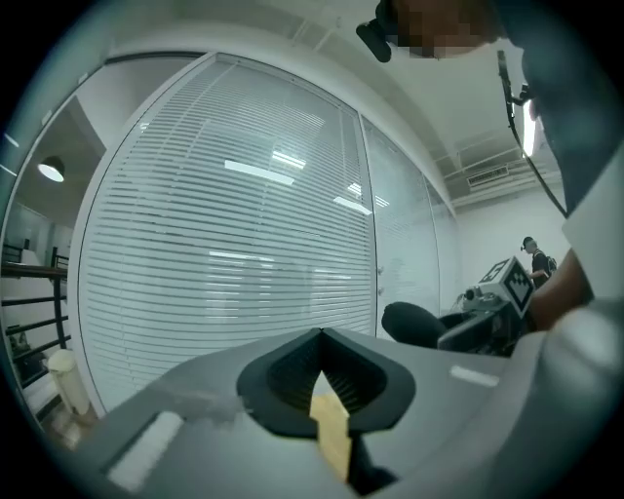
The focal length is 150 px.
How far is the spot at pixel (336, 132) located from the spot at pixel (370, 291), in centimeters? Around 89.5 centimeters, point to point.
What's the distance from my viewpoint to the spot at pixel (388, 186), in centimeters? The depth is 86.2 centimeters.
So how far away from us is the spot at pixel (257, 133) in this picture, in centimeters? Maybe 48.4 centimeters.
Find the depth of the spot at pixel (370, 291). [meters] Depth: 0.651 meters.
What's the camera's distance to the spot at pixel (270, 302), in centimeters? Its depth is about 44.0 centimeters.
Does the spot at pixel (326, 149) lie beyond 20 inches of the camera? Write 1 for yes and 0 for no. 1
